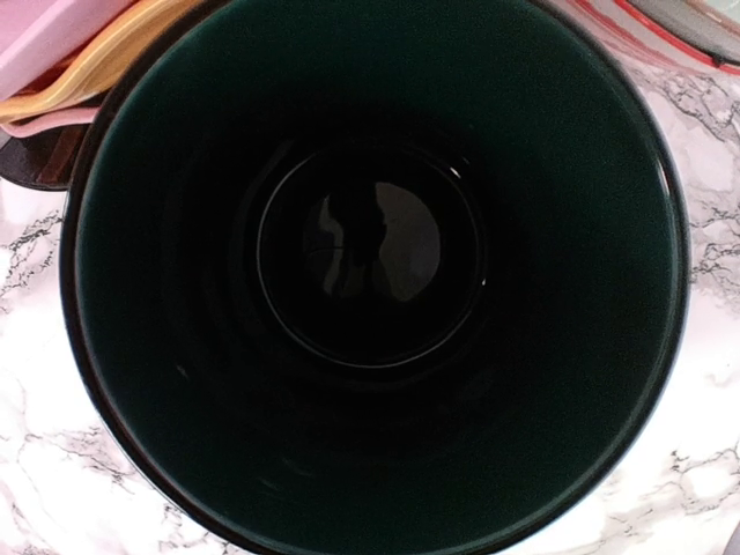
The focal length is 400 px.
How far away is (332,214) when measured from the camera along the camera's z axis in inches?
4.83

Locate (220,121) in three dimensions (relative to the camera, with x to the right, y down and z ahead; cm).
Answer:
(-2.6, -2.8, 6.6)

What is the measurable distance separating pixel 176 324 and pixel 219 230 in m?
0.03

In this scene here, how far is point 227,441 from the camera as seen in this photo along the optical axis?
63mm

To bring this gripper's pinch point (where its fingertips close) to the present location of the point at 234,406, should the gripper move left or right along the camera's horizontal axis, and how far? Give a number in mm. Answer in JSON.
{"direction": "left", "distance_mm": 27}

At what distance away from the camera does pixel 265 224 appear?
114mm

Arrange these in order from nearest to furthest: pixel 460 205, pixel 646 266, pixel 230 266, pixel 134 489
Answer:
pixel 646 266 < pixel 230 266 < pixel 460 205 < pixel 134 489

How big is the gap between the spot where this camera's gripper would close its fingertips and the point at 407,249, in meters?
0.07

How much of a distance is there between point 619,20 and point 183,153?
0.10 meters

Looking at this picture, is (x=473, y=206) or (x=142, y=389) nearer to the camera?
(x=142, y=389)

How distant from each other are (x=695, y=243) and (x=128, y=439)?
0.616 feet

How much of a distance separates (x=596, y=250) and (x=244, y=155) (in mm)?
75

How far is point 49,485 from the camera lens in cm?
16.1

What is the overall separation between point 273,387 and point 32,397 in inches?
6.64

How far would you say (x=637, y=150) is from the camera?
4.4 centimetres

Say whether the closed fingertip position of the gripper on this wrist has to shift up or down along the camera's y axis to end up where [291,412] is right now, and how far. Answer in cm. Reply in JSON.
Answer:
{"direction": "up", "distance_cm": 2.1}

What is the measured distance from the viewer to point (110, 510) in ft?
0.52

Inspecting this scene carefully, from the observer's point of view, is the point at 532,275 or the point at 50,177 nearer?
the point at 532,275

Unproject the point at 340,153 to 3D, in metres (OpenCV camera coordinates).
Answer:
(-0.006, -0.036, 0.114)

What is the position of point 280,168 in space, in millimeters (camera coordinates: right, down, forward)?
(-22, -29, 106)

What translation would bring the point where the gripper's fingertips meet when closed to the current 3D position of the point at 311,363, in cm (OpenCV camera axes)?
(-1.6, -2.6, 1.8)

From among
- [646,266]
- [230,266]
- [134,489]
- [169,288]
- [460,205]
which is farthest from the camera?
[134,489]

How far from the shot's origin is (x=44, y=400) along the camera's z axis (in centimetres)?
15.2

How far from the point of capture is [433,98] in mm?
76

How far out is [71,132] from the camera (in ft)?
0.35

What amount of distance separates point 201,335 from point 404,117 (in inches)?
2.69
